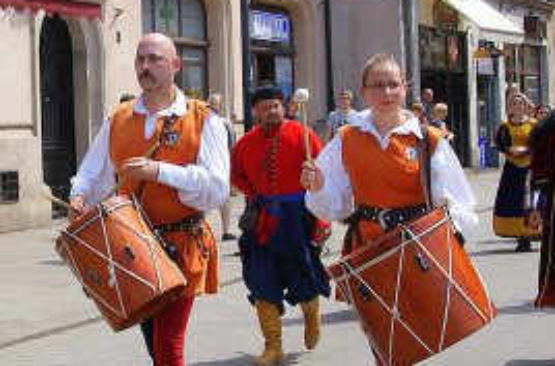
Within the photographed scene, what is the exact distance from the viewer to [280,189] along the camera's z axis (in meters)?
8.54

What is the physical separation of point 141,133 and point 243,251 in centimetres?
287

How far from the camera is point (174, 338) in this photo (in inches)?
222

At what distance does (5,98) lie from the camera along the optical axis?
16260mm

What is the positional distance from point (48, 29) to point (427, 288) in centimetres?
1365

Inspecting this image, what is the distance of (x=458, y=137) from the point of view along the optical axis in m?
31.6

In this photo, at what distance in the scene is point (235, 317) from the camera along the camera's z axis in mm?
10645

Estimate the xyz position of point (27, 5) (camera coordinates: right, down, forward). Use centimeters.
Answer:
(-226, -161, 1248)

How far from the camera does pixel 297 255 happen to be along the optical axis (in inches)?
334

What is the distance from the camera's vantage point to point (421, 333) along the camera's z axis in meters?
5.03

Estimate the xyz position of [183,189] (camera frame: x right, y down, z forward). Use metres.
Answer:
(-0.38, 0.03, 5.61)

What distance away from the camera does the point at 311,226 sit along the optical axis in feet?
28.5

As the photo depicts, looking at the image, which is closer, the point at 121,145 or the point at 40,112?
the point at 121,145

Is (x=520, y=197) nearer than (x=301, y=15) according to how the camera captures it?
Yes

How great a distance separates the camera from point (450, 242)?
16.7 feet

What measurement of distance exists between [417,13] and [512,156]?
15.0 meters

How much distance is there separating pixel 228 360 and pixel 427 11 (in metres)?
20.2

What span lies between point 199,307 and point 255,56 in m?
12.5

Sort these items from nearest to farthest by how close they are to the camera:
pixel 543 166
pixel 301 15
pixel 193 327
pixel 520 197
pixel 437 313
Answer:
1. pixel 437 313
2. pixel 543 166
3. pixel 193 327
4. pixel 520 197
5. pixel 301 15

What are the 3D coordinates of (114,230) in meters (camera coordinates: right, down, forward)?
(-0.64, 0.19, 5.44)

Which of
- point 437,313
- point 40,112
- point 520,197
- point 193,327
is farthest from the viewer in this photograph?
point 40,112

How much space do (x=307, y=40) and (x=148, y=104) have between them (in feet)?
63.7

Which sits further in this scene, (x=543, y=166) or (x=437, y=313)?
(x=543, y=166)
